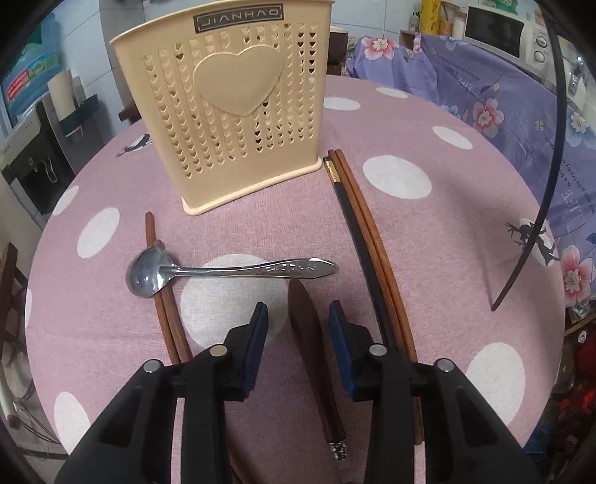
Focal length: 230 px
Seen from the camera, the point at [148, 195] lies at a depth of 0.200 m.
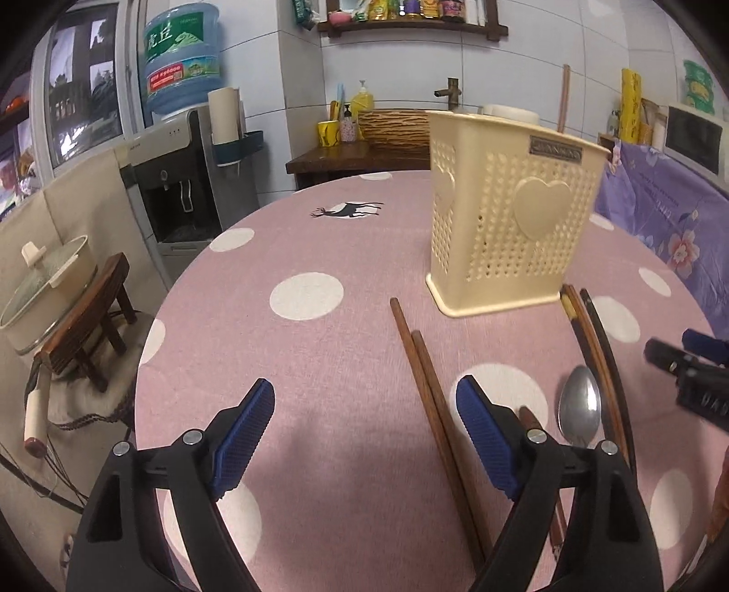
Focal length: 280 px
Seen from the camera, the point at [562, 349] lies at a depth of 0.187 m.
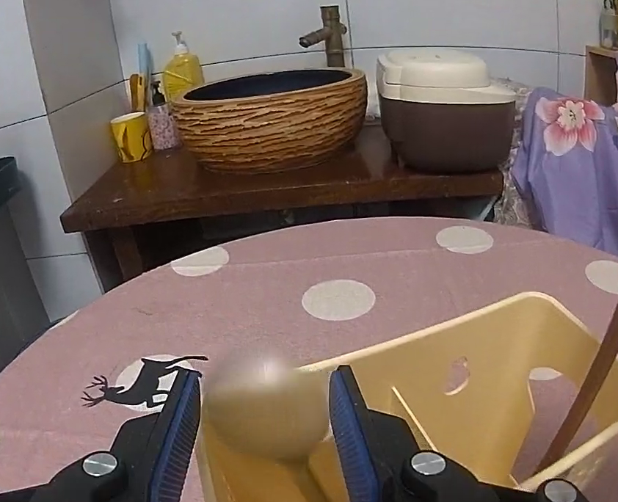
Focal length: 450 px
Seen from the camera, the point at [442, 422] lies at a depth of 0.178 m.
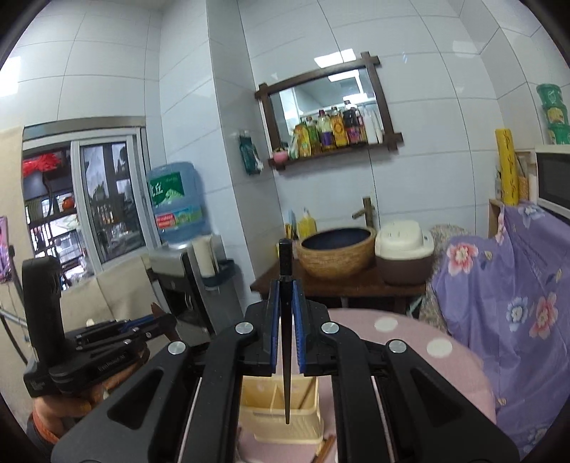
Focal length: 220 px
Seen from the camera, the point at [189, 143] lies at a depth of 1.059 m.
